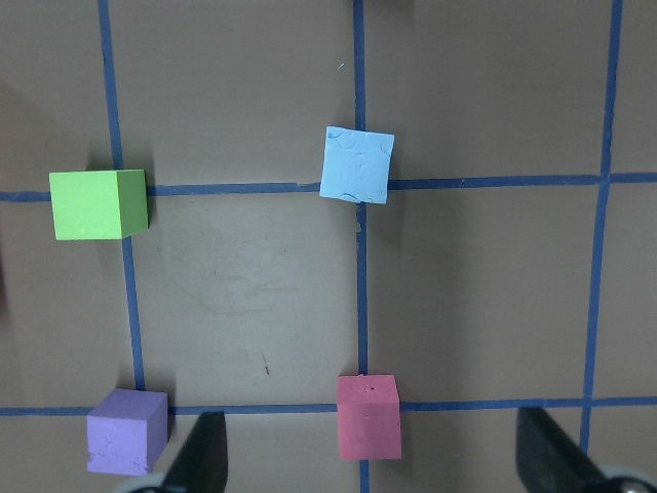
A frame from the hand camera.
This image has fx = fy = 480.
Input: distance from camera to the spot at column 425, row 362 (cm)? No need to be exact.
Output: 51
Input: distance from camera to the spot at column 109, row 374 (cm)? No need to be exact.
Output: 51
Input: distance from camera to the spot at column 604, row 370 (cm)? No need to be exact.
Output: 50
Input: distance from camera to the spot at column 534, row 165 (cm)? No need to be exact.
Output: 47
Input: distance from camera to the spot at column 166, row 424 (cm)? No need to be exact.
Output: 52
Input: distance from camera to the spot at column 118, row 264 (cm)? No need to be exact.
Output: 49
